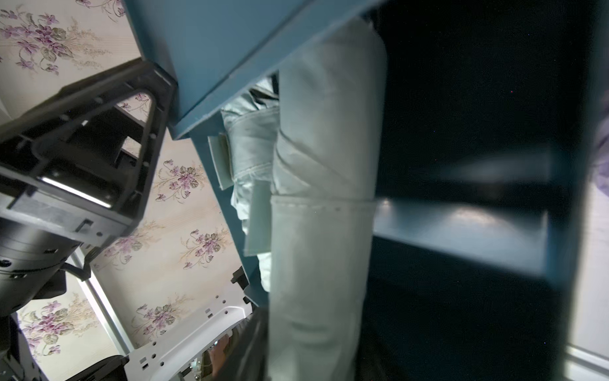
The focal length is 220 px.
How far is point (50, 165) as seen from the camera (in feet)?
0.348

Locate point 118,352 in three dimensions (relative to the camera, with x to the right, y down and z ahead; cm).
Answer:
(-47.7, 38.6, 56.5)

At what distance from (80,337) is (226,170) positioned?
27.75 inches

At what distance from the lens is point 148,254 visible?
61.2 centimetres

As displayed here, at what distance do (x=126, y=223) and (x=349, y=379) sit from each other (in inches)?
5.21

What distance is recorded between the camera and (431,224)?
0.119m

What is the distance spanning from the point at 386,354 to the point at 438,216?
0.073 metres

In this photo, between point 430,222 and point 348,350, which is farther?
point 430,222

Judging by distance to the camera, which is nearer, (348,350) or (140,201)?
(348,350)

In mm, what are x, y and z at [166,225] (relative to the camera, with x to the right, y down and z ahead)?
(-396, 94, 637)

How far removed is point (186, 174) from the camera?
2.184 feet

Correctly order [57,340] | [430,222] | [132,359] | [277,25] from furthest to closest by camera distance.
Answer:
[57,340] > [132,359] > [430,222] > [277,25]

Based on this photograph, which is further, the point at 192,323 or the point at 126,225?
the point at 192,323

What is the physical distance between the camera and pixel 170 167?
2.088 ft

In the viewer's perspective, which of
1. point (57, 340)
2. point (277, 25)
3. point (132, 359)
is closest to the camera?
point (277, 25)

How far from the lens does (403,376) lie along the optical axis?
0.060 m

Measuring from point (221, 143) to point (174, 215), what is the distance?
0.619 m

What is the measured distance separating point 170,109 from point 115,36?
648 mm

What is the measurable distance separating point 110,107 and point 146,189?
1.71 inches

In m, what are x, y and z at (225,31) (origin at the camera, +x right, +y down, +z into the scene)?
(-0.025, -0.046, 0.069)

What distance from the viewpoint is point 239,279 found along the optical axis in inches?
17.40

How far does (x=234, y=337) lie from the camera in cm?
43.0

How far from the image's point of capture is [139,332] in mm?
607
